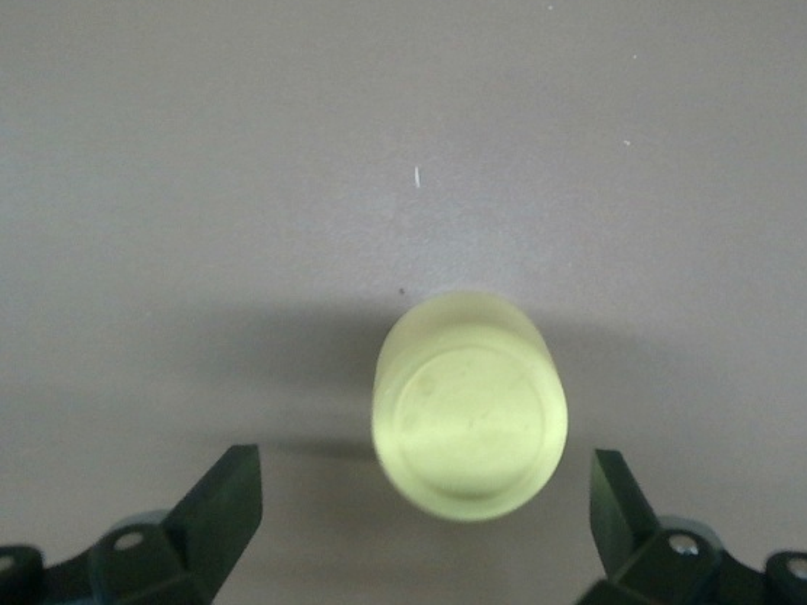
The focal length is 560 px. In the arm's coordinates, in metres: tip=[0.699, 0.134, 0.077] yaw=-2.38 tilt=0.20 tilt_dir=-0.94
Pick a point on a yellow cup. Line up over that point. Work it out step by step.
Yellow cup: pixel (468, 406)
Going straight down, the gripper lands at: (431, 463)
Offset right in the image ≈ 0.011 m
Offset up in the image ≈ 0.017 m
Image right, in the arm's axes = (cos(yaw), sin(yaw)) = (cos(-2.38), sin(-2.38)) = (-0.724, -0.690)
Image up, in the arm's axes = (-sin(yaw), cos(yaw)) = (0.690, -0.724)
Move = offset right × image right + offset up × image up = 0.011 × (-0.724, -0.690) + 0.017 × (0.690, -0.724) = (0.004, -0.020) m
New position = tip + move = (0.699, 0.134) + (0.004, -0.020) = (0.703, 0.114) m
Distance to move = √(0.004² + (-0.020)²) = 0.02040 m
Lined up to begin with (within 0.02 m)? 0.02040 ≥ 0.02, so no
